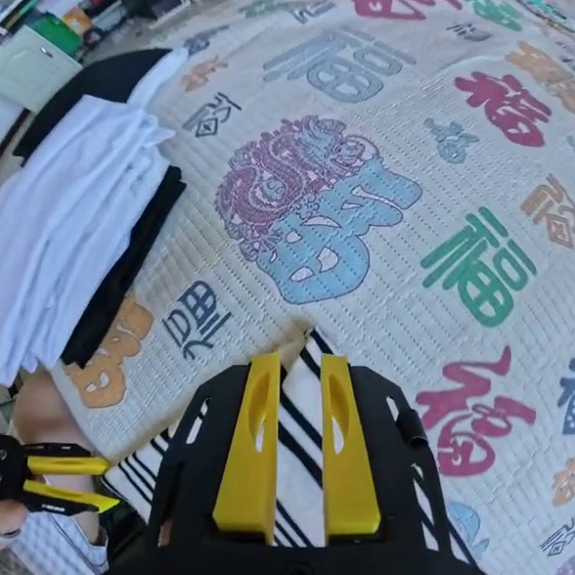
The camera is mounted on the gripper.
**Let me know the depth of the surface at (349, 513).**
4.8cm

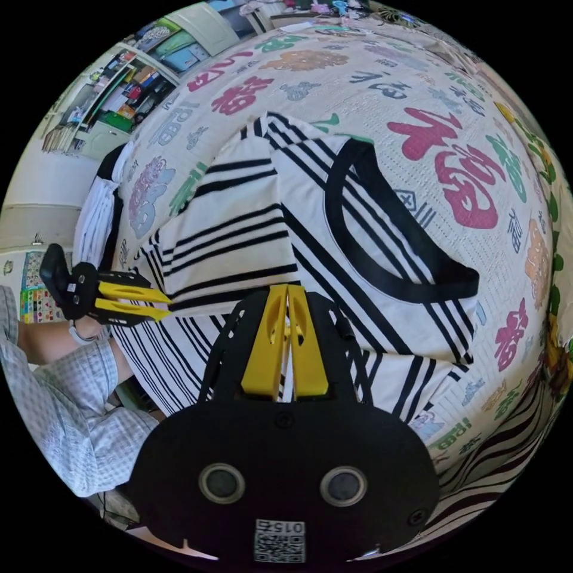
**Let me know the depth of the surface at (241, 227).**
19.4cm

